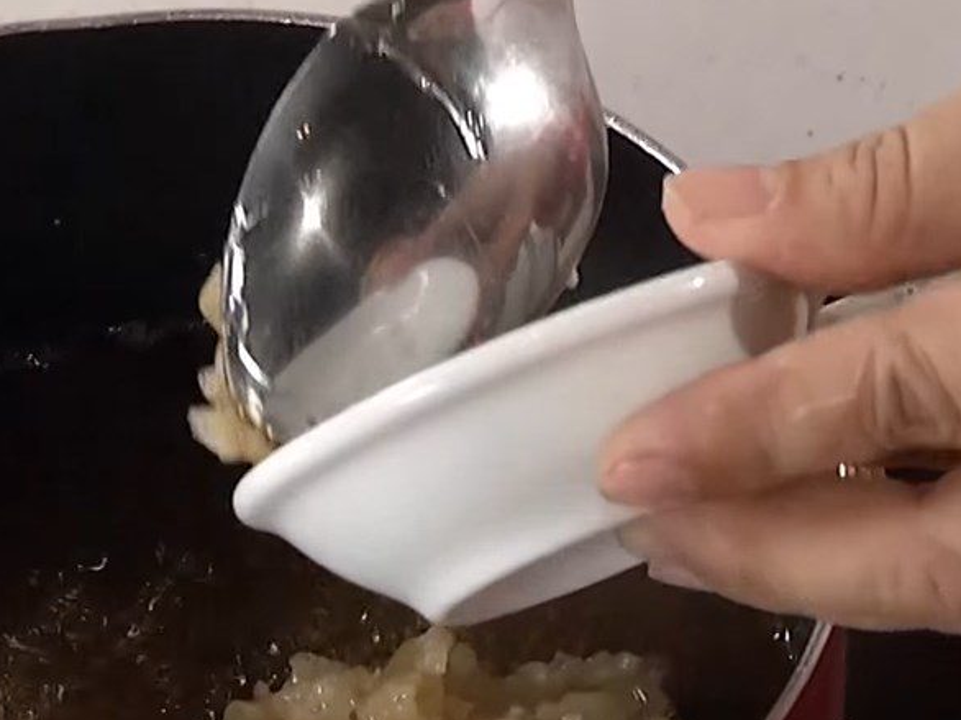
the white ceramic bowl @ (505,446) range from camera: 34 cm
